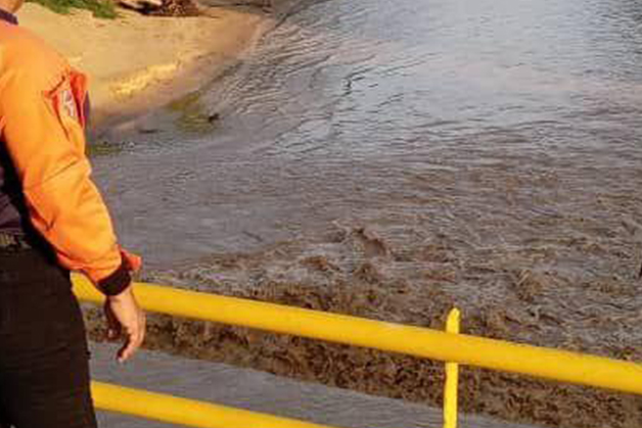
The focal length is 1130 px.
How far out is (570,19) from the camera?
986 inches

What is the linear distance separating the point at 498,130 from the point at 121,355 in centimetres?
1249

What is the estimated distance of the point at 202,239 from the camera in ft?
32.5

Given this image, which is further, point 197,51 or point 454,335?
point 197,51

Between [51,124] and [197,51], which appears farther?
[197,51]

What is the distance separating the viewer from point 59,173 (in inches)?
87.9

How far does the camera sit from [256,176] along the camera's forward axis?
40.7ft

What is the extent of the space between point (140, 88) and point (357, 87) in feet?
12.2

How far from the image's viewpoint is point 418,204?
11.2 meters

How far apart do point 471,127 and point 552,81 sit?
380 centimetres

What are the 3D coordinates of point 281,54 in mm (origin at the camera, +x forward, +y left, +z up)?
(20836, 731, 2957)

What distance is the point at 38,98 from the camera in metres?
2.19

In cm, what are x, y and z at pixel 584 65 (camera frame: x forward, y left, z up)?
(1949, -454, 256)

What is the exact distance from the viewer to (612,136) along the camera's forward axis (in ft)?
46.9

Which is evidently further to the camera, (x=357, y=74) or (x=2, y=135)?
(x=357, y=74)

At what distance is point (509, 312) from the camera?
26.8 feet

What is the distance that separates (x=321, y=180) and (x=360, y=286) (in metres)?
3.78

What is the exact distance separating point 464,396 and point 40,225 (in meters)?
4.67

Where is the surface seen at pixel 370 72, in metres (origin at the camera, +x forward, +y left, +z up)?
(19.42, -0.85, 2.45)

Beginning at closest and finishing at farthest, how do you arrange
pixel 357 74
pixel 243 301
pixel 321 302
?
1. pixel 243 301
2. pixel 321 302
3. pixel 357 74

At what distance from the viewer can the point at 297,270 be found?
9006 millimetres

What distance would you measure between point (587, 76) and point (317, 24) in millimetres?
7969

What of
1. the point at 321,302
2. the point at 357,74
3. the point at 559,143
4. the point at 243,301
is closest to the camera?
the point at 243,301
